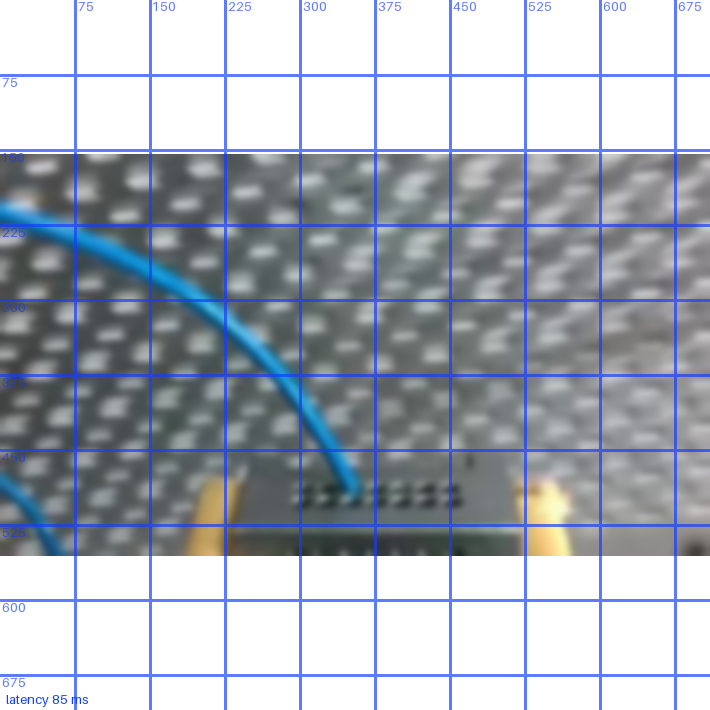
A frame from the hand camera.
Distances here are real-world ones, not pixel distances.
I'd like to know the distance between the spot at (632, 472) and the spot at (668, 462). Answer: Approximately 13 millimeters
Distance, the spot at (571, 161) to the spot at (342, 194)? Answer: Approximately 69 millimeters
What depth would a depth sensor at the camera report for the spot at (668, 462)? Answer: Approximately 297 millimeters
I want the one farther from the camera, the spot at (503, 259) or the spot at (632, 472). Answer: The spot at (632, 472)
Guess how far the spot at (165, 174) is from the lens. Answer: Approximately 252 millimeters
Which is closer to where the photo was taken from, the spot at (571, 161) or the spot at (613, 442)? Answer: The spot at (571, 161)
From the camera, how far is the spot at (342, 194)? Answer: Approximately 252 millimeters
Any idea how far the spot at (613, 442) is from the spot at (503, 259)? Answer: Approximately 84 millimeters
